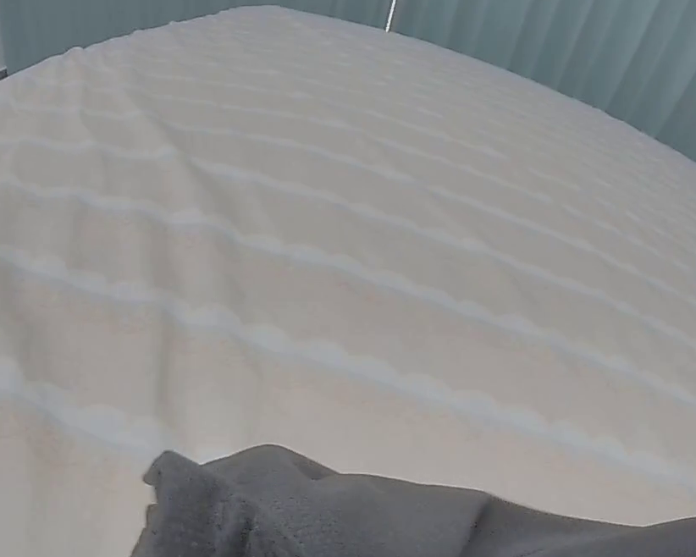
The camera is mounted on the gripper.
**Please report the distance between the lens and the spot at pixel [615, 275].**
37.1 cm, roughly.

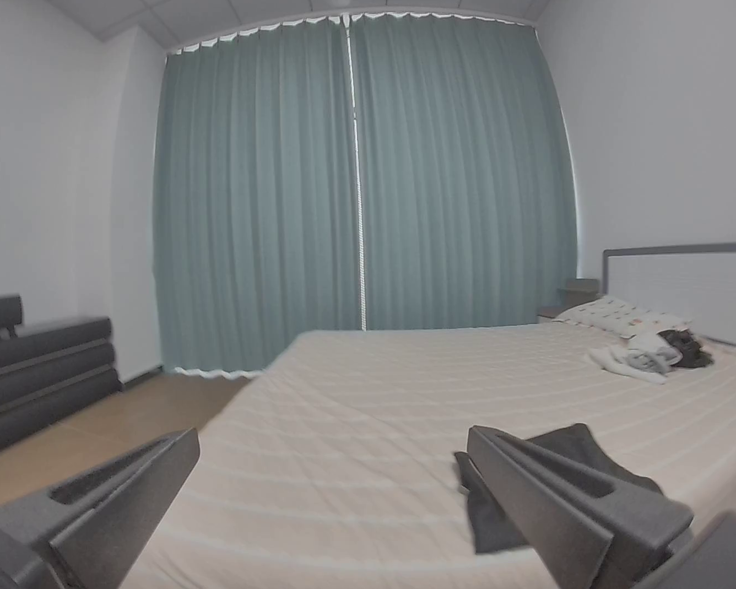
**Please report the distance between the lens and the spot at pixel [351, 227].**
193.8 cm, roughly.

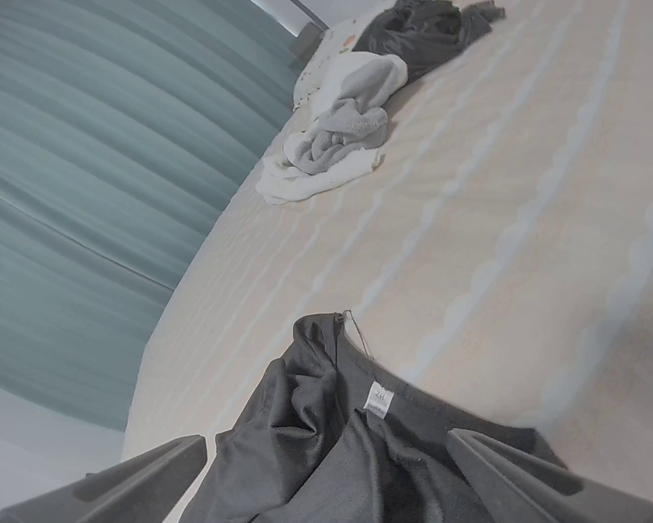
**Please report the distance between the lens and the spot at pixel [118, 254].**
136.2 cm, roughly.

